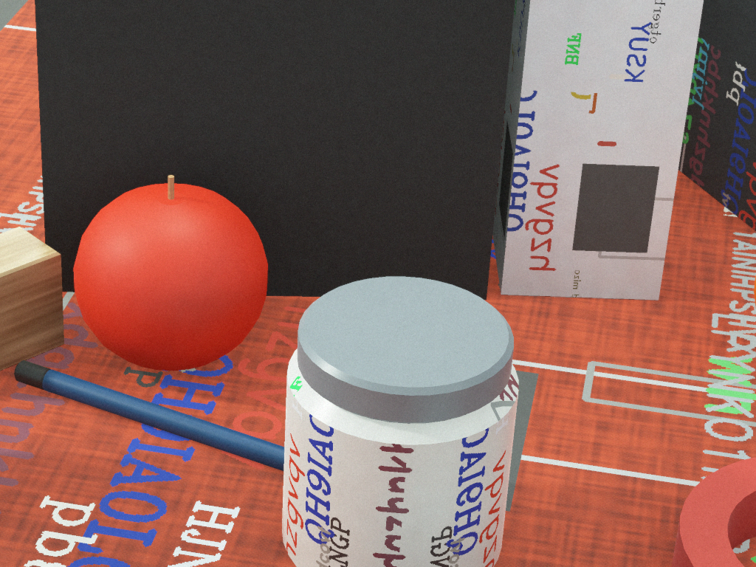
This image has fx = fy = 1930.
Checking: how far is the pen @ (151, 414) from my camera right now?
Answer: about 781 mm
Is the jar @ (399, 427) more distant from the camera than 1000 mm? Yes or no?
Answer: no
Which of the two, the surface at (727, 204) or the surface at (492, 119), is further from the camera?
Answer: the surface at (727, 204)
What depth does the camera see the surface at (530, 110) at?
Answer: about 840 mm
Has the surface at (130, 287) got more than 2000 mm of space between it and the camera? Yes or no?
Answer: no
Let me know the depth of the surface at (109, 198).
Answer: about 848 mm
